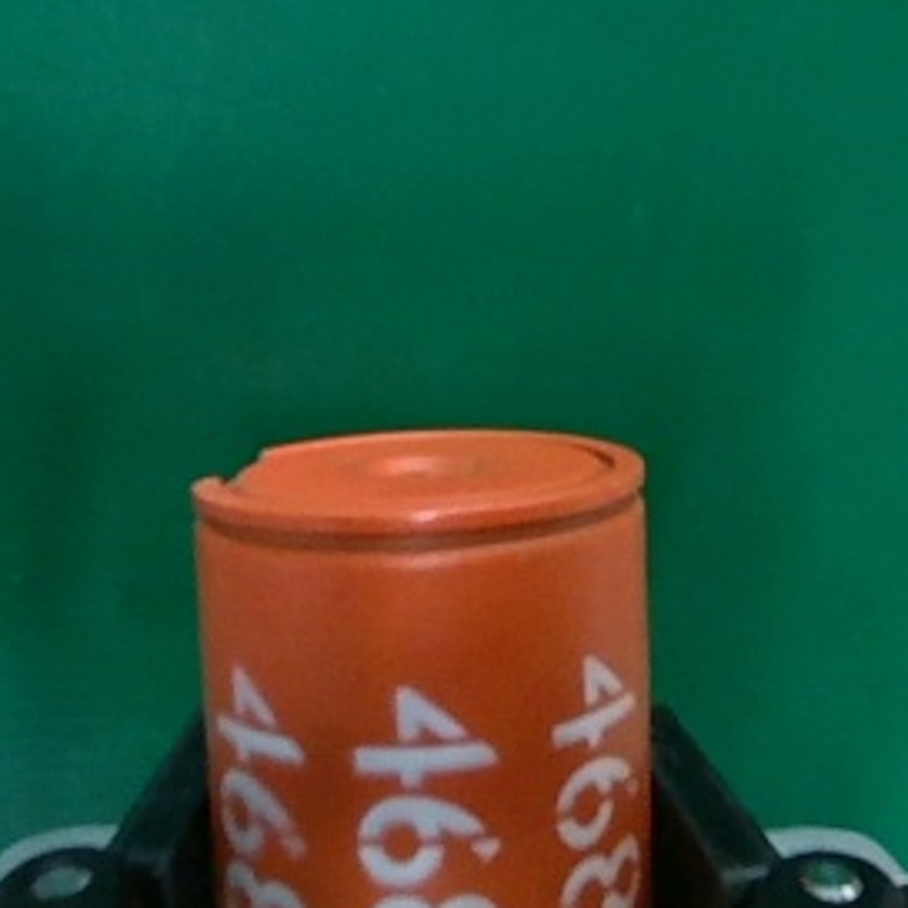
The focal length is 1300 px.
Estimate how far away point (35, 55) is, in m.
0.154
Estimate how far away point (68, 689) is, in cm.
16.0
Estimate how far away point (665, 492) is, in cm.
17.8
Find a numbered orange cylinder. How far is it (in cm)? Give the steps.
Pixel: (425, 642)
Opposite edges: (211, 752), (645, 741)
Size in the image = sqrt((645 - 211)^2 + (752 - 741)^2) = 434 px
Real size: about 4.0 cm
Distance from the camera = focal length * real size / size in the image = 1300 * 4.0 / 434 = 12.0 cm
